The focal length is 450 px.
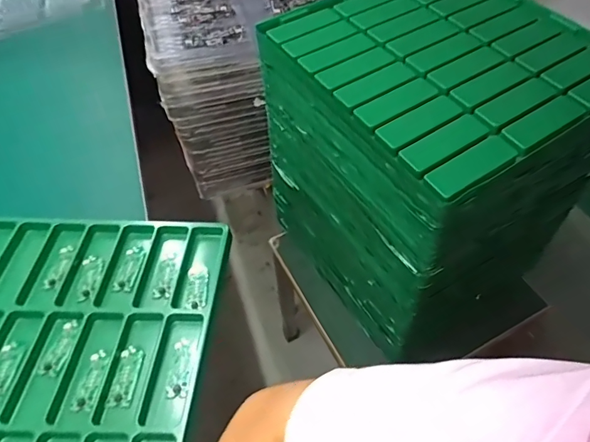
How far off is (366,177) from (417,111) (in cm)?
13.0

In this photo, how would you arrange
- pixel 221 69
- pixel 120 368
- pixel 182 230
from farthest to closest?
pixel 221 69
pixel 182 230
pixel 120 368

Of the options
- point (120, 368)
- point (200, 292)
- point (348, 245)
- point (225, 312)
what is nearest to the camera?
point (120, 368)

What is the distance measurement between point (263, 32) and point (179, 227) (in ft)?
0.996

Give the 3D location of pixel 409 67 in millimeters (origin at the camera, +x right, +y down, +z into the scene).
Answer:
(151, -201, 569)

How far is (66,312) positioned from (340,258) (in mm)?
403

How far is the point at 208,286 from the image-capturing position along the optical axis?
20.19 inches

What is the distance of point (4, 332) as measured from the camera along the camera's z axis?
49.1 centimetres

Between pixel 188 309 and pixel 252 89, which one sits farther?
pixel 252 89

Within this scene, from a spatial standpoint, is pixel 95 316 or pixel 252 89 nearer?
pixel 95 316

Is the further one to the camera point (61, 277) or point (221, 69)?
point (221, 69)

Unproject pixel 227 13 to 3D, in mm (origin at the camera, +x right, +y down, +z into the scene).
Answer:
(-131, -411, 886)

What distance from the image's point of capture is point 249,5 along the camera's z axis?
0.916 metres

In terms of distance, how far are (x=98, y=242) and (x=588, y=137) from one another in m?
0.684

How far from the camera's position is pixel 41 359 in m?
0.472

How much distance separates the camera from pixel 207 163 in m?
0.920

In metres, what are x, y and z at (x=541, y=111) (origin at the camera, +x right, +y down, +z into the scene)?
(0.331, -0.148, 0.571)

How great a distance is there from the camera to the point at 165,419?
420 millimetres

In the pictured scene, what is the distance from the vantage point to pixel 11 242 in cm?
56.3

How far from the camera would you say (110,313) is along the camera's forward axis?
19.14 inches

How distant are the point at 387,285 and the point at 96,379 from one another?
37.4cm

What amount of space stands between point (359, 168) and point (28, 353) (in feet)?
1.345

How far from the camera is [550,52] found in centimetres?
66.7
